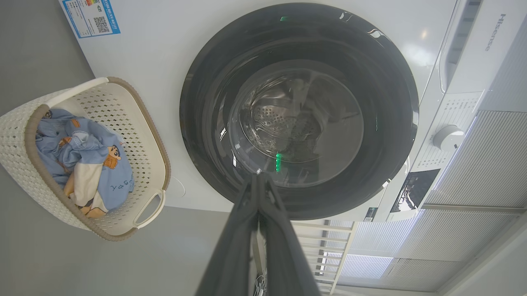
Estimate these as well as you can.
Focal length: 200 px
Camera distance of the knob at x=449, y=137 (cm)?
39.3 cm.
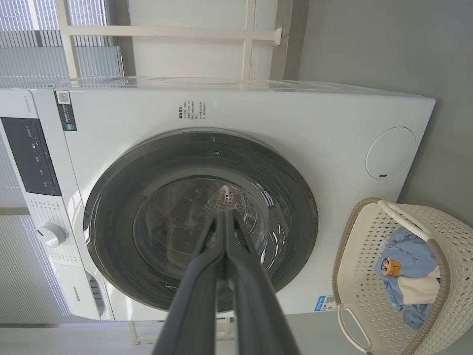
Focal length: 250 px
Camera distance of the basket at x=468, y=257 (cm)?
32.3 cm.
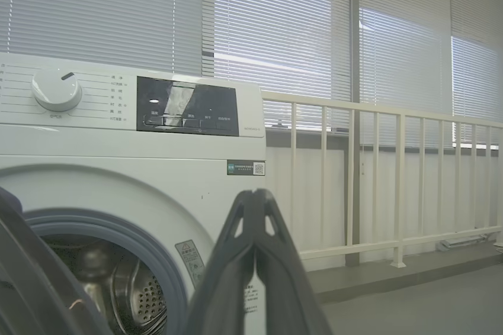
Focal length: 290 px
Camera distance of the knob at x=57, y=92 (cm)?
34.7 cm.
